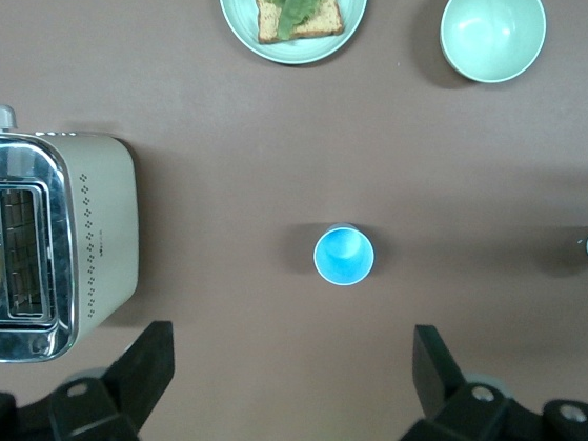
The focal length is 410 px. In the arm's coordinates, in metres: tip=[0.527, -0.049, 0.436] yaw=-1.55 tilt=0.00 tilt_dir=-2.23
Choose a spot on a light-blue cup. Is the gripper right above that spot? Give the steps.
Light-blue cup: at (343, 252)
Going straight down, the gripper lands at: (312, 208)
Error right in the image ≈ 0.045 m
Error up in the image ≈ -0.065 m
Image right, in the arm's axes = (cos(yaw), sin(yaw)) = (cos(-1.55), sin(-1.55)) = (0.021, -1.000)
Image up, in the arm's axes = (-sin(yaw), cos(yaw)) = (1.000, 0.021)
Move = error right × image right + error up × image up = 0.045 × (0.021, -1.000) + (-0.065) × (1.000, 0.021) = (-0.064, -0.046) m
Goal = tip + move = (0.527, -0.049) + (-0.064, -0.046) = (0.463, -0.095) m
Distance to move = √((-0.064)² + (-0.046)²) = 0.079 m
Lined up (within 0.02 m)? 0.079 ≥ 0.02, so no
